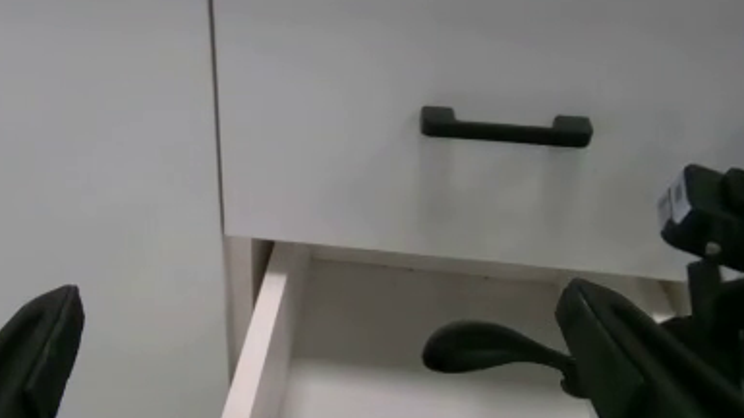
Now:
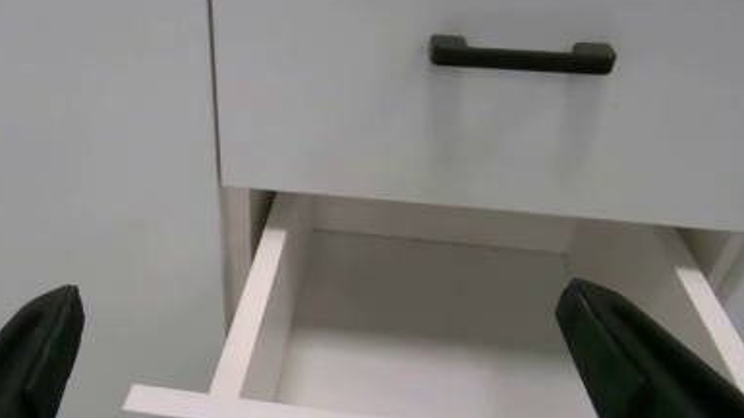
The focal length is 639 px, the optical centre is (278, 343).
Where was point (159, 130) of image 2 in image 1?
[166, 186]
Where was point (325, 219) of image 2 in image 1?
[323, 254]
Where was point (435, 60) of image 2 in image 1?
[425, 131]
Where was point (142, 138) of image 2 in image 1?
[149, 193]
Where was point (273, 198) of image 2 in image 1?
[273, 245]
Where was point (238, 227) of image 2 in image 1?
[240, 273]
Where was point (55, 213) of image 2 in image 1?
[66, 258]
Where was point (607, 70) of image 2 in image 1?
[585, 143]
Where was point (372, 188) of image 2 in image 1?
[366, 241]
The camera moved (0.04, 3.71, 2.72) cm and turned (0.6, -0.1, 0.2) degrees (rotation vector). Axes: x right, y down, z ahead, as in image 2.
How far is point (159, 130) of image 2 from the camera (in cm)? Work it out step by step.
Same point in image 1: (166, 186)
Lens distortion: small
With the camera's turn undone = (166, 186) rotated by (-0.6, 0.1, -0.2) degrees = (167, 194)
Parallax in y = 194 - 130 = 64 px
Pixels from centre = 194 - 343 = -149 px
Depth = (focal length * move down - pixels from centre * move ahead) / parallax = (639 * 3.71 - (-149) * 2.72) / 64 = (2370.69 - (-405.28)) / 64 = 2775.97 / 64 = 43.4 cm
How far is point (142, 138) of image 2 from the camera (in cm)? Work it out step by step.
Same point in image 1: (149, 193)
Lens distortion: small
With the camera's turn undone = (149, 193) rotated by (-0.6, 0.1, -0.2) degrees = (150, 201)
Parallax in y = 201 - 138 = 63 px
Pixels from centre = 201 - 343 = -142 px
Depth = (focal length * move down - pixels from centre * move ahead) / parallax = (639 * 3.71 - (-142) * 2.72) / 63 = (2370.69 - (-386.24)) / 63 = 2756.93 / 63 = 43.8 cm
